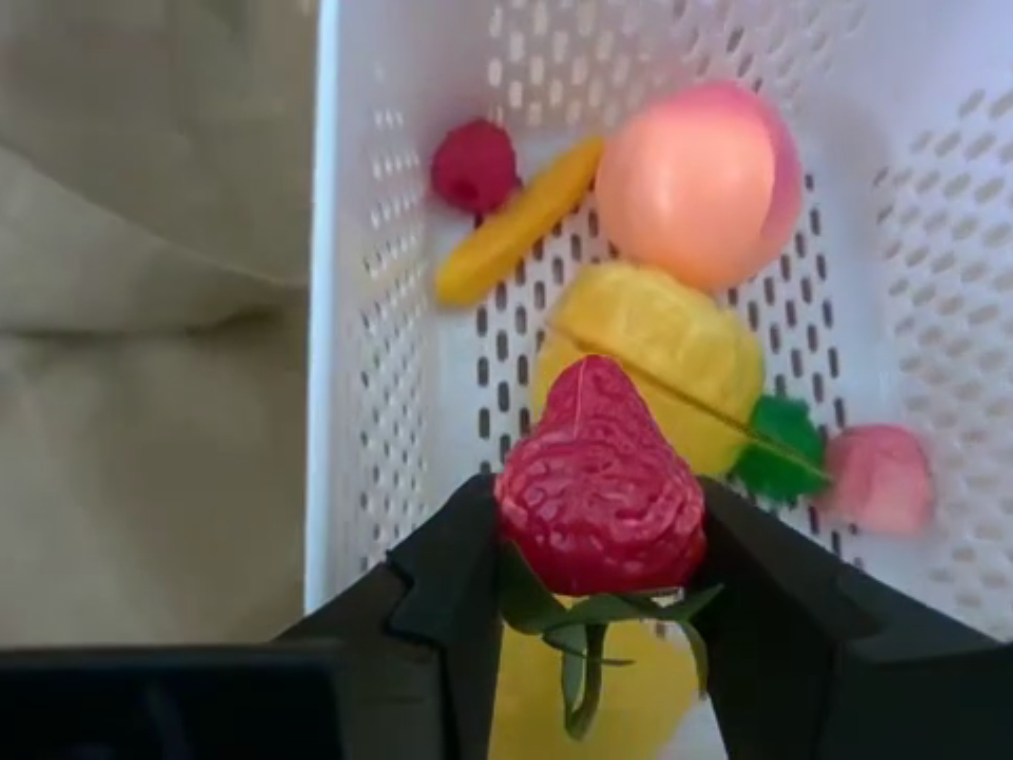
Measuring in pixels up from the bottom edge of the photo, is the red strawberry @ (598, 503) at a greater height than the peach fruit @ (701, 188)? No.
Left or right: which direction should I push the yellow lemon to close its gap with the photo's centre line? Left.
